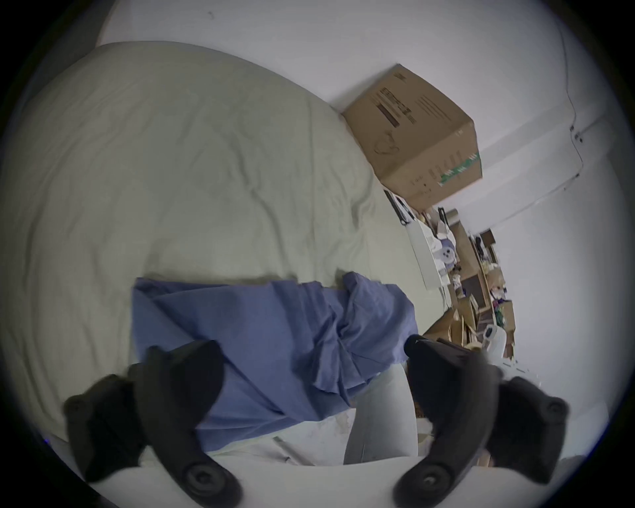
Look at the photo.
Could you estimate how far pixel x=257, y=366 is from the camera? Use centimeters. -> Maybe 16.1 centimeters.
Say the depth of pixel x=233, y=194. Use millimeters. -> 245 millimeters from the camera.
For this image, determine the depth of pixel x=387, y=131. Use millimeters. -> It's 714 millimeters away.
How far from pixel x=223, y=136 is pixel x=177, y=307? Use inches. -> About 11.7 inches.
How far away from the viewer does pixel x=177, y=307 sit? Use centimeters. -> Pixel x=177, y=307 sits about 13.5 centimeters away.
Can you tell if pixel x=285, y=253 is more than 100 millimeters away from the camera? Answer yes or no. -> yes
